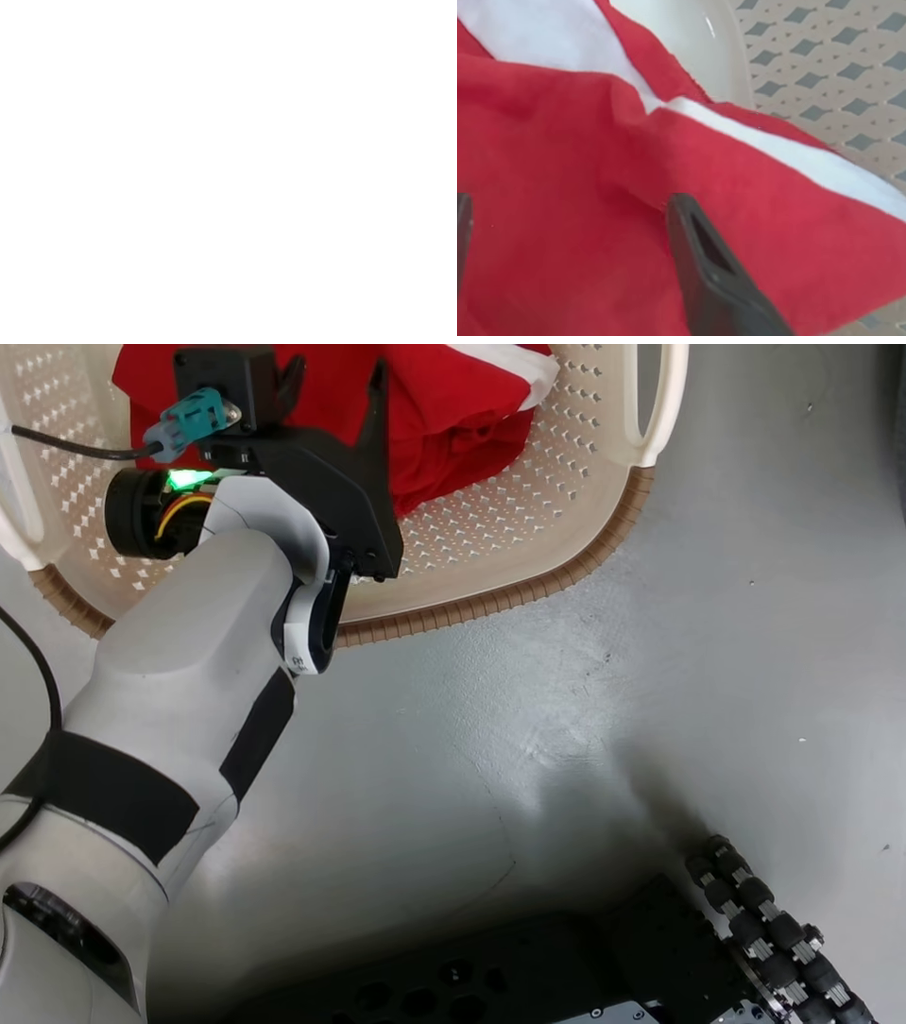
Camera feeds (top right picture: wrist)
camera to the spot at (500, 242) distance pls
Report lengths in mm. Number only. 119
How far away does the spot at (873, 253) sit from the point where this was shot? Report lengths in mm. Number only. 126
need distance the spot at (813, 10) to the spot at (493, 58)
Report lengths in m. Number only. 0.108
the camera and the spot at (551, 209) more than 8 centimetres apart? Yes.
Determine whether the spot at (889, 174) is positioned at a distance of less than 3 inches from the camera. No.
